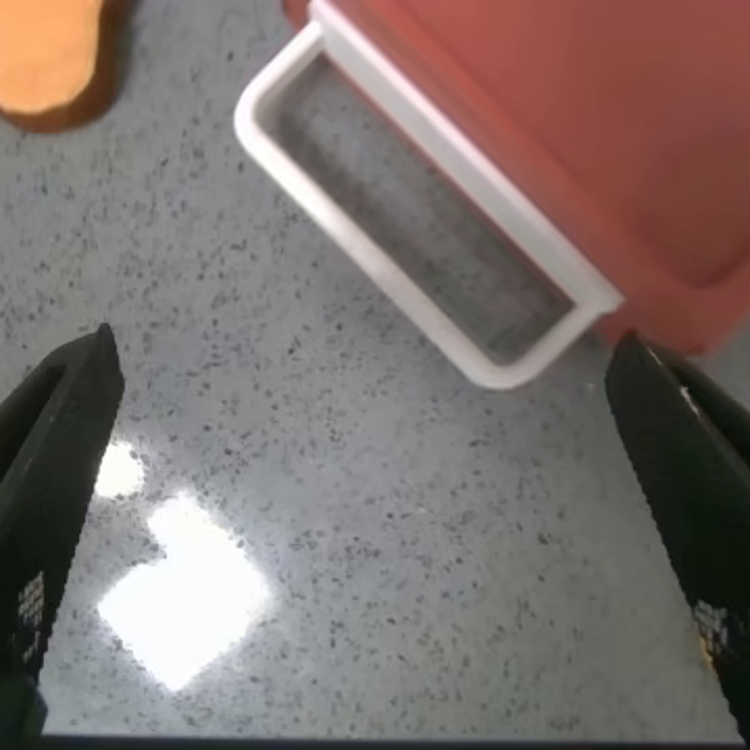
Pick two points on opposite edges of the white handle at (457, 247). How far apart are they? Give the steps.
True span ≈ 14.9 cm
Endpoints: (273, 59), (560, 353)
Apparent span = √((560 - 273)² + (353 - 59)²) = 411 px
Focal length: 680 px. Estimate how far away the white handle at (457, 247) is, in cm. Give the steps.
Depth = focal length × true span / apparent span = 680 × 14.9 / 411 = 24.7 cm
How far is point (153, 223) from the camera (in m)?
0.296
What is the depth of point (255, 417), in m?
0.295
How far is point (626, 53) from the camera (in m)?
0.211
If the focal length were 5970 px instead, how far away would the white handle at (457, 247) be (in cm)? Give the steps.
Depth = focal length × true span / apparent span = 5970 × 14.9 / 411 = 216.4 cm
